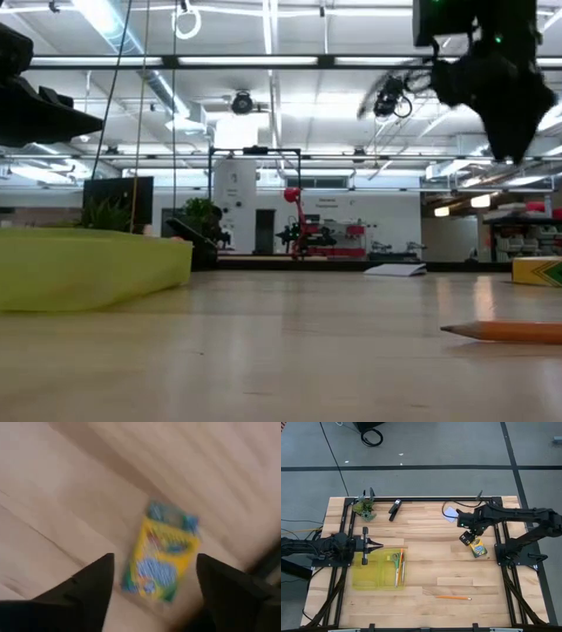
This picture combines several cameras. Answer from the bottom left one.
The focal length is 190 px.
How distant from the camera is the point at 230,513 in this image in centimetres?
26.4

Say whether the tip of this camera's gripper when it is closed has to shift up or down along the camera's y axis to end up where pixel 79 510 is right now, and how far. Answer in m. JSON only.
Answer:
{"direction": "up", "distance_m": 0.040}

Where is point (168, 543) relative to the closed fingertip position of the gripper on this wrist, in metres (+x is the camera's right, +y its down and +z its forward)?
(0.025, 0.001, 0.127)

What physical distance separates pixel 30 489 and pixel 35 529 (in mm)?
50

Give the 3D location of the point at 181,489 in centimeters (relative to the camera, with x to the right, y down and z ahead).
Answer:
(5.3, -4.9, 24.9)

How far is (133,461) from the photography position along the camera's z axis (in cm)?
23.5

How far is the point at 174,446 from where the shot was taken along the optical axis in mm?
236

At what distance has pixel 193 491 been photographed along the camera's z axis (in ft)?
0.825

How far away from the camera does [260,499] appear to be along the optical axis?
26.3 cm

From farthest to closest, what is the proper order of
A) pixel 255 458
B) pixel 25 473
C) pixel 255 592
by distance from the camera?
pixel 255 458, pixel 25 473, pixel 255 592

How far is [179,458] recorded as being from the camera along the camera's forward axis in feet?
0.788

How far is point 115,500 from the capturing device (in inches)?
9.58

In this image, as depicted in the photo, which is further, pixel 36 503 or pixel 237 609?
pixel 36 503

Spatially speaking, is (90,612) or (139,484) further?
(139,484)

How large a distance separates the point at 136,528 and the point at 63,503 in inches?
3.90

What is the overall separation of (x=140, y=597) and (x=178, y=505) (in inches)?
5.65

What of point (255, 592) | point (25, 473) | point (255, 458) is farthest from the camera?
point (255, 458)

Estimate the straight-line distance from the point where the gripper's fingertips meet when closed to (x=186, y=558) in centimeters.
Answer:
14.4

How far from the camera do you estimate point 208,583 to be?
9.2 cm

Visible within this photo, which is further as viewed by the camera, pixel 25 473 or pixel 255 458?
pixel 255 458

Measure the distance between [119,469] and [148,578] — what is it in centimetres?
14.3

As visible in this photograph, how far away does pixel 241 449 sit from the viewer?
0.805 feet

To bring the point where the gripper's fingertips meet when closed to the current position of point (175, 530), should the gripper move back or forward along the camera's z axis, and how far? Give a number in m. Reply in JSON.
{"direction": "forward", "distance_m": 0.125}

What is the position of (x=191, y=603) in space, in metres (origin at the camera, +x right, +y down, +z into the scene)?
(0.079, 0.117, 0.289)

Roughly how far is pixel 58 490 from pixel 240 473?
0.774ft

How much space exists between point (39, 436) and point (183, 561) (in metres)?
0.228

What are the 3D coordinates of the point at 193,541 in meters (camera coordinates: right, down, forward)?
(0.067, 0.018, 0.238)
